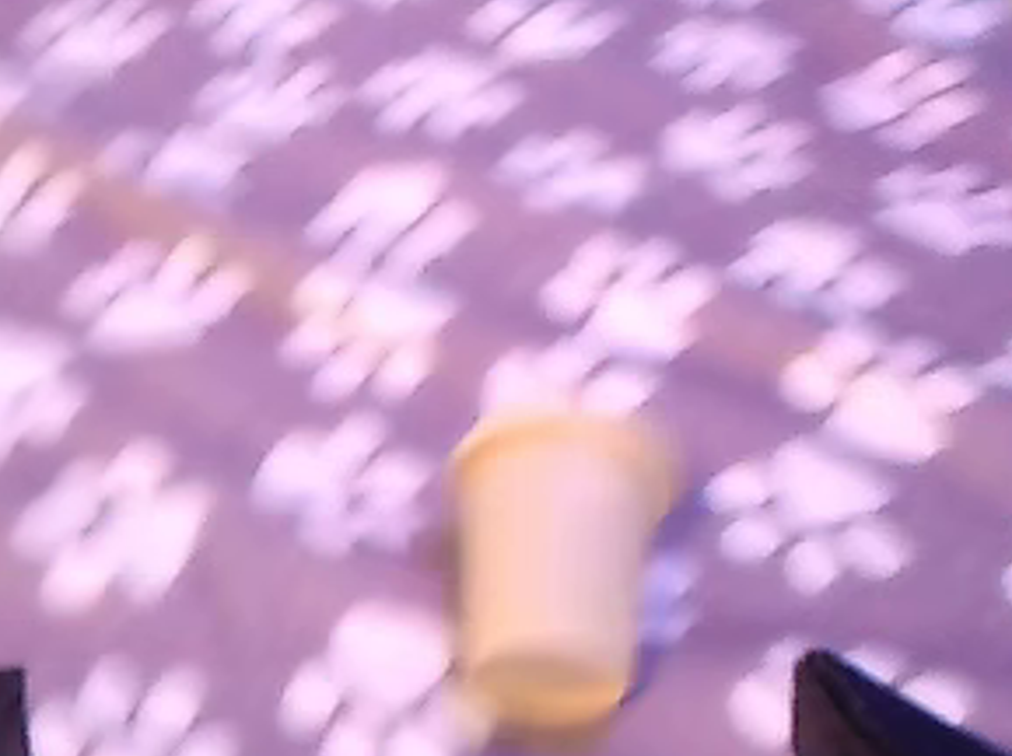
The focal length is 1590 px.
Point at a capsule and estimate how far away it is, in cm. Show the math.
Location: (551, 558)
Edge pixels: (565, 411), (565, 729)
Size in the image = 729 − 411 = 318 px
Actual size ≈ 4.9 cm
Depth = focal length × actual size / size in the image = 1590 × 4.9 / 318 = 24.5 cm
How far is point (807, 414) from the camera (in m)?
0.30
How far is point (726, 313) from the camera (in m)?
0.32
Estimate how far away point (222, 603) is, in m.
0.26
